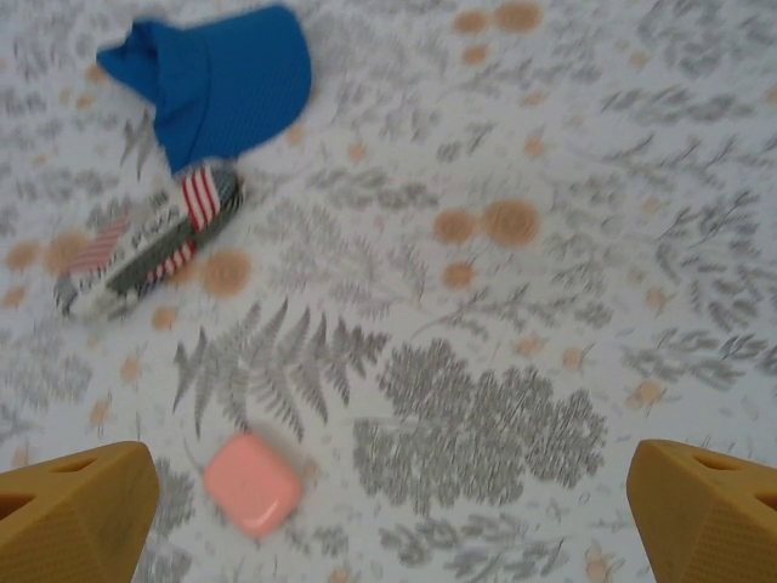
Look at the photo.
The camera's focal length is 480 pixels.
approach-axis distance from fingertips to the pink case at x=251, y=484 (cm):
13.8
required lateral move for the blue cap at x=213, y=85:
left
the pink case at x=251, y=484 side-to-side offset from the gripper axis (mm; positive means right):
-84
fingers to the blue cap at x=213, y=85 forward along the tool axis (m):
0.351
